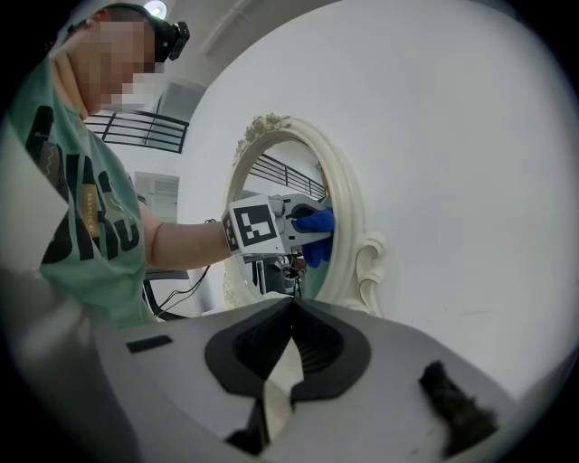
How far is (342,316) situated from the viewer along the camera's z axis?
73 mm

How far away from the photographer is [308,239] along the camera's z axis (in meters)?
0.252

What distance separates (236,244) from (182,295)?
863mm

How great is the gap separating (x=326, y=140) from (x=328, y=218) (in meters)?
0.173

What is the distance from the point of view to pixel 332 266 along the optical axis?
0.257m

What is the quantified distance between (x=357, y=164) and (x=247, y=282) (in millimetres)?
532

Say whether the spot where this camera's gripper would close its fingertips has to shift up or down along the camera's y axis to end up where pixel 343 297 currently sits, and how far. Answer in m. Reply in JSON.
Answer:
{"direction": "down", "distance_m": 0.081}

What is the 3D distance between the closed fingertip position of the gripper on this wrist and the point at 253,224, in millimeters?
104

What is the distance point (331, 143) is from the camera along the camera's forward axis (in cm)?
25.2

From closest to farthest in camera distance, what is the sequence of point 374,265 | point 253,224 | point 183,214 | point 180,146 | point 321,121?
1. point 253,224
2. point 374,265
3. point 321,121
4. point 183,214
5. point 180,146

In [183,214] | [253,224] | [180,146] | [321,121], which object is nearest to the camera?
[253,224]

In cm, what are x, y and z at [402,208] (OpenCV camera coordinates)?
(18.0, -3.7, 18.7)

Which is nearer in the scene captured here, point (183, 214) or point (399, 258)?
point (399, 258)

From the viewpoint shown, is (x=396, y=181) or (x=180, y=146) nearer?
(x=396, y=181)

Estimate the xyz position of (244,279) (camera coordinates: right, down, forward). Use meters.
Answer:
(-0.192, 0.196, 0.512)

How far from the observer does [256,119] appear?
0.369 m

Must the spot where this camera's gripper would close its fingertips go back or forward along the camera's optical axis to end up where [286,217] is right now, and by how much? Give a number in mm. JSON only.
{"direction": "forward", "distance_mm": 136}

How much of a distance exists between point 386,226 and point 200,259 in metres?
0.349

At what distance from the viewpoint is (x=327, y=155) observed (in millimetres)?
258

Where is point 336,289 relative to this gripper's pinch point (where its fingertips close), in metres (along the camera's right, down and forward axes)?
(0.093, 0.064, 0.145)

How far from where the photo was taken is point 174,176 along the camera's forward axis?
1884 millimetres

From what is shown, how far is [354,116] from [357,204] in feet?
0.651

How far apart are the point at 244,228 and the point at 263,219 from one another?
31 millimetres

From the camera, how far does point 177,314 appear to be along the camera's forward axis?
58.6 cm

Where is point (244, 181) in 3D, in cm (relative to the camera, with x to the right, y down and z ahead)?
(-20.4, -21.2, 54.3)

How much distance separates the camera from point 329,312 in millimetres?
79

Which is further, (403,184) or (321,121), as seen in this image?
(321,121)
